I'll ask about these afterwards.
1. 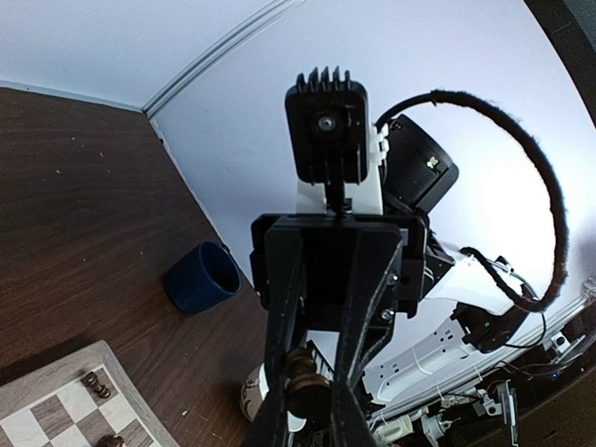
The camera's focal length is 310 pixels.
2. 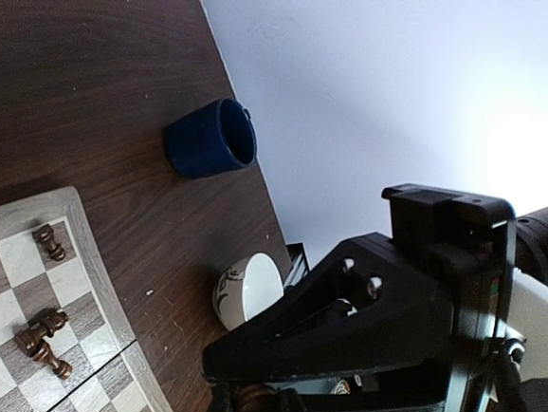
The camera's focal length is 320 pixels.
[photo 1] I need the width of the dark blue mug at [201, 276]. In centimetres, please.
8.3 cm
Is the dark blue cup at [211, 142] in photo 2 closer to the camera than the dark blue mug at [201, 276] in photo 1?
yes
